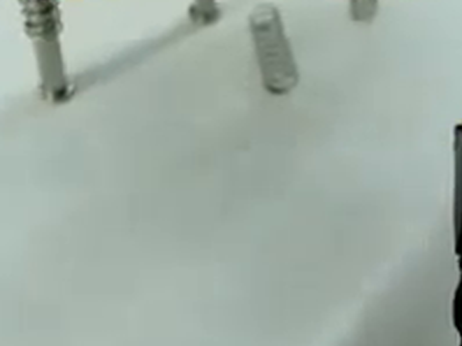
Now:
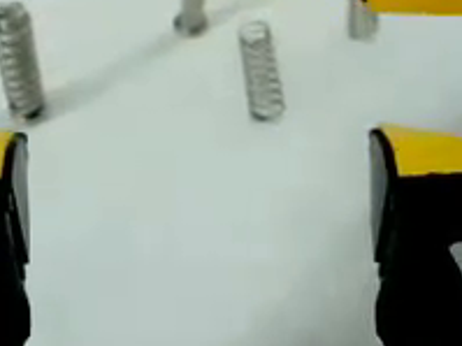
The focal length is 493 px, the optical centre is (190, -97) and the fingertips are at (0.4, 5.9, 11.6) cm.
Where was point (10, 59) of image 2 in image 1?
[40, 38]
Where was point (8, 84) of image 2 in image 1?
[39, 63]
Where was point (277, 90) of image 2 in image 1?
[289, 66]
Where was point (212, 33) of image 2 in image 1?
[224, 19]
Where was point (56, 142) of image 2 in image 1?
[78, 122]
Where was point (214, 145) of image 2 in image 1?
[229, 118]
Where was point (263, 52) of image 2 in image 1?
[273, 32]
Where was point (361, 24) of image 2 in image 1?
[362, 6]
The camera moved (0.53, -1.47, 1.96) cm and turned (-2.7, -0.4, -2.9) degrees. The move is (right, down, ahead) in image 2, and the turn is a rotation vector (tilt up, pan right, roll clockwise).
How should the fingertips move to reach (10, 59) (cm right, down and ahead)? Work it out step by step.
Match in image 1: (40, 38)
Lens distortion: too large to triangulate
Depth ≈ 16.6 cm
Right of the camera ≈ -6.6 cm
Down from the camera ≈ 5.7 cm
Offset = (right, down, depth) - fingertips = (-6.6, 5.7, 16.6) - (0.4, 5.9, 11.6) = (-7.0, -0.2, 5.0) cm
Between the fingers? no
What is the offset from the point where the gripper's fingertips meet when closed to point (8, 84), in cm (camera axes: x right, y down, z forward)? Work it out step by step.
Match in image 1: (39, 63)
Lens distortion: too large to triangulate
Depth ≈ 17.3 cm
Right of the camera ≈ -7.1 cm
Down from the camera ≈ 7.0 cm
Offset = (right, down, depth) - fingertips = (-7.1, 7.0, 17.3) - (0.4, 5.9, 11.6) = (-7.5, 1.1, 5.7) cm
Between the fingers? no
